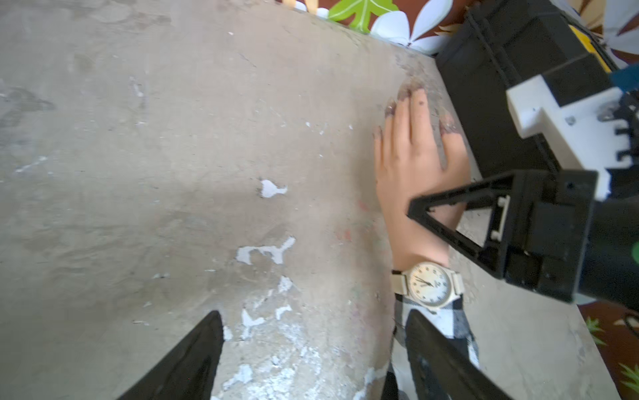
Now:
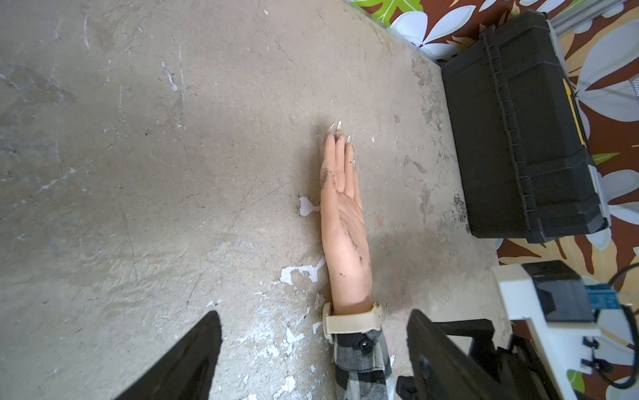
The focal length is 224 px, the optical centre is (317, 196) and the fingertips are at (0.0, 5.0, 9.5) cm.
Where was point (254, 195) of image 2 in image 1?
[211, 178]
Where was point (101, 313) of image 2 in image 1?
[48, 275]
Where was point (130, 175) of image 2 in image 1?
[92, 161]
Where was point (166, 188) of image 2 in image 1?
[123, 172]
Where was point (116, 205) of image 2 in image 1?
[76, 185]
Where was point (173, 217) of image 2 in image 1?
[127, 196]
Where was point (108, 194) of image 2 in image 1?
[70, 176]
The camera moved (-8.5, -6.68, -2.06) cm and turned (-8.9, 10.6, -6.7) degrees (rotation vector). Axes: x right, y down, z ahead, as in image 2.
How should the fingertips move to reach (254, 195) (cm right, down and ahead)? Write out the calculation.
In image 1: (211, 178)
Lens distortion: small
With the camera's turn undone = (211, 178) rotated by (8.9, -10.6, 6.7) degrees = (156, 121)
Disparity in x = 156 - 254 = -98 px
Pixels from centre = 156 - 317 = -161 px
Depth = (focal length * move right - pixels from centre * move ahead) / disparity = (224 * (-8.5) - (-161) * (-2.06)) / (-98) = (-1904 - 331.66) / (-98) = -2235.66 / (-98) = 22.8 cm
Right of the camera = (x - centre x) * depth / focal length = (254 - 317) * 22.8 / 224 = -6.4 cm
Down from the camera = (y - centre y) * depth / focal length = (195 - 196) * 22.8 / 224 = -0.1 cm
Offset = (right, down, depth) - fingertips = (-6.4, -0.1, 22.8) - (0.0, 5.0, 9.5) = (-6.4, -5.1, 13.3) cm
Between the fingers? no
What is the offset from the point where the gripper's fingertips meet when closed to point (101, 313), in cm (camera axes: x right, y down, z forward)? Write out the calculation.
In image 1: (48, 275)
Lens distortion: small
With the camera's turn undone = (48, 275) rotated by (8.9, -10.6, 6.7) degrees = (-77, 213)
Disparity in x = -77 - 101 = -178 px
Pixels from centre = -77 - 317 = -394 px
Depth = (focal length * move right - pixels from centre * move ahead) / disparity = (224 * (-8.5) - (-394) * (-2.06)) / (-178) = (-1904 - 811.64) / (-178) = -2715.64 / (-178) = 15.3 cm
Right of the camera ≈ -14.8 cm
Down from the camera ≈ 7.4 cm
Offset = (right, down, depth) - fingertips = (-14.8, 7.4, 15.3) - (0.0, 5.0, 9.5) = (-14.8, 2.4, 5.8) cm
Between the fingers? no
